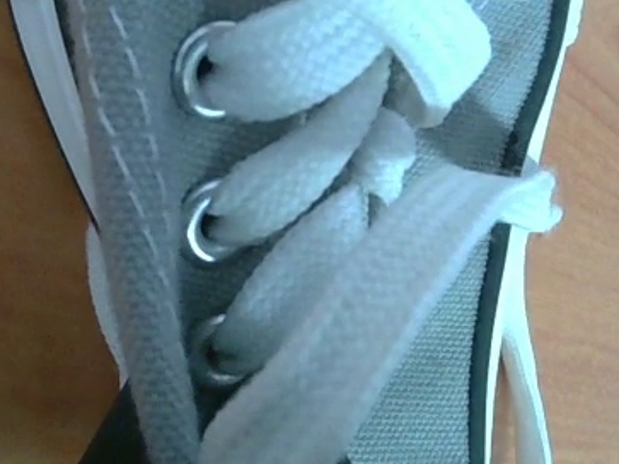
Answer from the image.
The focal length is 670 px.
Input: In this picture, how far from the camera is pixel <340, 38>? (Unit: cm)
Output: 7.1 cm
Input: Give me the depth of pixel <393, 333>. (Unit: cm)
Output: 7.1 cm
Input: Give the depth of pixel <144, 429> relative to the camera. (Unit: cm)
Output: 6.6 cm
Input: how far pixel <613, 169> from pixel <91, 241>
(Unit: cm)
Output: 16.5 cm
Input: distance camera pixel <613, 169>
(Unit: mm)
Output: 208 mm
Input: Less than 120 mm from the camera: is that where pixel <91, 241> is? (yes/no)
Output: Yes
